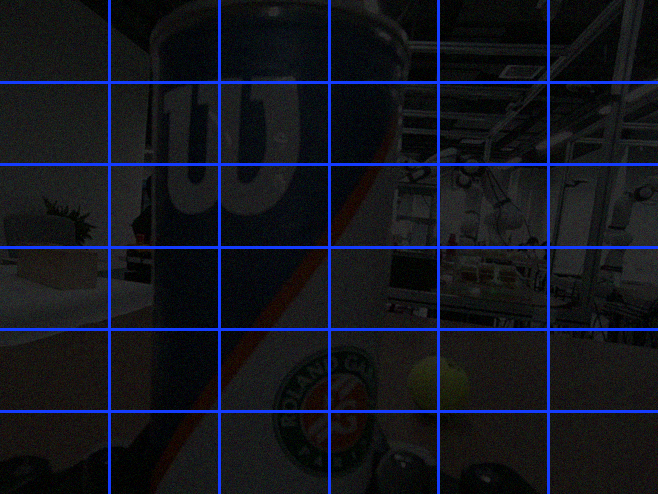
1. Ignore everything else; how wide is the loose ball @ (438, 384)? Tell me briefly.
Around 2.6 inches, I'd say.
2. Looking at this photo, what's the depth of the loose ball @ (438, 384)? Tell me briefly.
18.9 inches or so.
